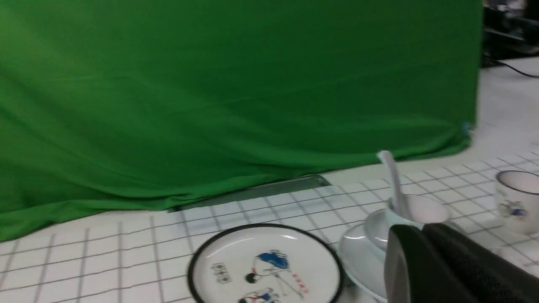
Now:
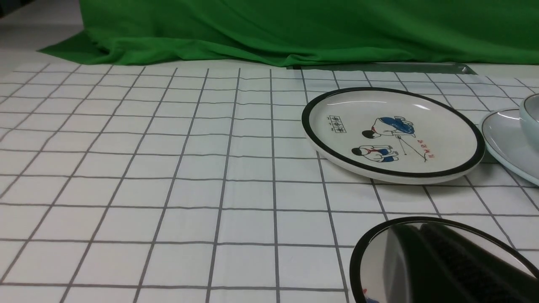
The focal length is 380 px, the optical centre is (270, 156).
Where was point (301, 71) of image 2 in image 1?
[182, 213]
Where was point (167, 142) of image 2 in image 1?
out of view
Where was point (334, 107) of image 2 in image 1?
[216, 255]
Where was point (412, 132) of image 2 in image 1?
[286, 266]
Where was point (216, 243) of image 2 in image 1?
out of view
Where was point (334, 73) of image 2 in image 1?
[212, 209]
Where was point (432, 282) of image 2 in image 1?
on the gripper
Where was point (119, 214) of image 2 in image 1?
out of view
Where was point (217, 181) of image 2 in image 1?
out of view
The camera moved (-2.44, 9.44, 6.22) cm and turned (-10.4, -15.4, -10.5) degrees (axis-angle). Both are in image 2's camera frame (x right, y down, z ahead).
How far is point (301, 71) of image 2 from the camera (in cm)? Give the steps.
In image 1: (182, 213)
Lens distortion: small
Without the rotation = (182, 213) rotated by (10.4, 15.4, 10.5) degrees = (283, 136)
Shift in y = 136 - 71 = 65 px
Pixels from centre = 136 - 156 = -20 px
Depth = (focal length * move down - pixels from centre * move ahead) / shift = (380 * 9.44 - (-20) * 6.22) / 65 = (3587.2 - (-124.4)) / 65 = 3711.6 / 65 = 57.1 cm
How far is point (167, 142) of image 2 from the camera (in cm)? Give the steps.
In image 1: out of view, so can't triangulate
Estimated depth ~ 40.5 cm
